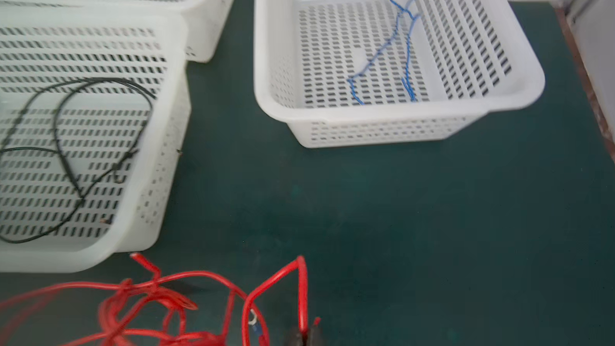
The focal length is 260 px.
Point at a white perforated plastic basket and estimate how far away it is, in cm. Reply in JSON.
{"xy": [324, 22], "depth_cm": 42.6}
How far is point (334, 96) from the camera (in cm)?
36.1
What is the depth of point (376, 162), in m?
0.33
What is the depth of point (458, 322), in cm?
25.3
